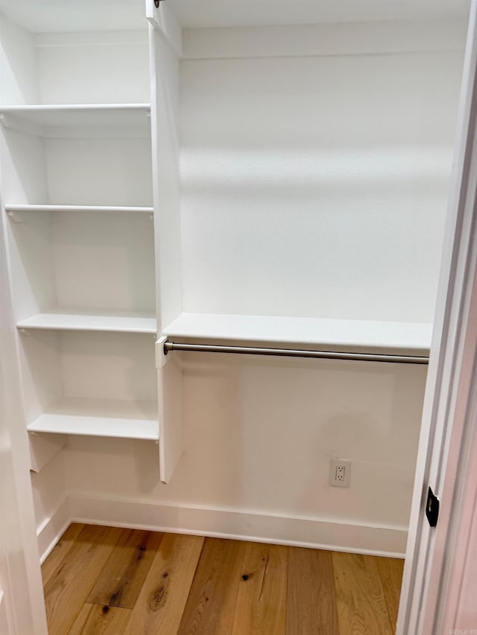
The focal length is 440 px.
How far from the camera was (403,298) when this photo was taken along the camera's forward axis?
5.78ft

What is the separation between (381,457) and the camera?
1.91 m

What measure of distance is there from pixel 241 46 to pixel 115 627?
7.20ft

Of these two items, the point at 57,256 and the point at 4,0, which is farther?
the point at 57,256

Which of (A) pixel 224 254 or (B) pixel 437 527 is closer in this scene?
(B) pixel 437 527

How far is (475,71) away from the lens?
617mm

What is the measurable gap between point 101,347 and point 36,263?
1.47 feet

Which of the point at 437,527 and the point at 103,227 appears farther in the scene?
the point at 103,227

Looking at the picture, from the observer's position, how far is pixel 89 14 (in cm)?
156

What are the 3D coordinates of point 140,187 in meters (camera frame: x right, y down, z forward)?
(-0.40, -0.53, 1.81)

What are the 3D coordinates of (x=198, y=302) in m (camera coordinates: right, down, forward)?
(-0.17, -0.06, 1.90)

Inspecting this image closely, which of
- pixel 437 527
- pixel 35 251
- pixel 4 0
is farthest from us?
pixel 35 251

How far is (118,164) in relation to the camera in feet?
5.92

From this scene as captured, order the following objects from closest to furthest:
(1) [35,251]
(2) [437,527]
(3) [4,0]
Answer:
(2) [437,527] < (3) [4,0] < (1) [35,251]

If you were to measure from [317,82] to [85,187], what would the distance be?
1008 mm

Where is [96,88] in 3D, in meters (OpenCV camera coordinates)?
(-0.56, -0.91, 1.75)

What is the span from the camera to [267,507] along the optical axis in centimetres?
204

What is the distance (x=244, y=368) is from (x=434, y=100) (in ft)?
4.12

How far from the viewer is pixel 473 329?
634mm

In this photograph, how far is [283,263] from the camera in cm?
181

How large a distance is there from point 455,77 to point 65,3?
1.38 meters

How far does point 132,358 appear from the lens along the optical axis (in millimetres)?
1973

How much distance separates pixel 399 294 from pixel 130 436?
47.6 inches
